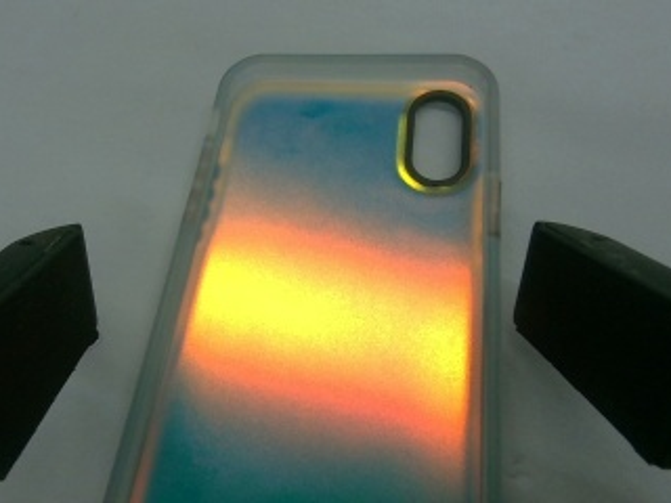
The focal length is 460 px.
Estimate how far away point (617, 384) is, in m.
0.07
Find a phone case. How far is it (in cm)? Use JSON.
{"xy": [313, 399], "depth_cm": 10.0}
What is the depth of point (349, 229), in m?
0.12
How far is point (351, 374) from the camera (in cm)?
10.1
